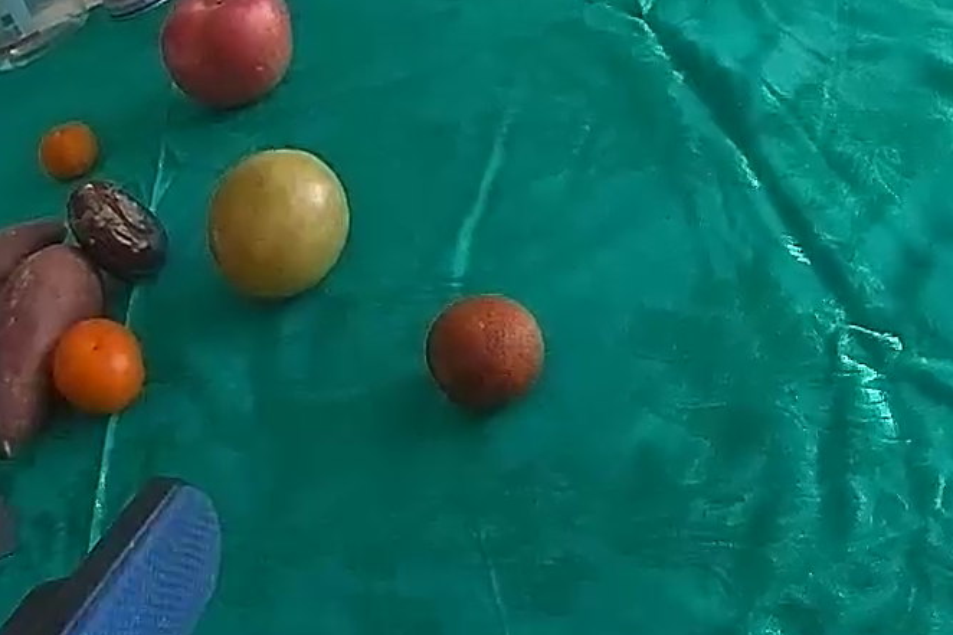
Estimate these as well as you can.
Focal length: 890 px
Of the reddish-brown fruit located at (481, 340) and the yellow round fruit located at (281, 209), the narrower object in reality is the reddish-brown fruit.
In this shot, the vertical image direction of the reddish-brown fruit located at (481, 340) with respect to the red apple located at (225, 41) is down.
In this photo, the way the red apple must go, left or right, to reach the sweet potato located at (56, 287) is left.
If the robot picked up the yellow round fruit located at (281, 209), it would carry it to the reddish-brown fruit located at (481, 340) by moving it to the right in the frame.
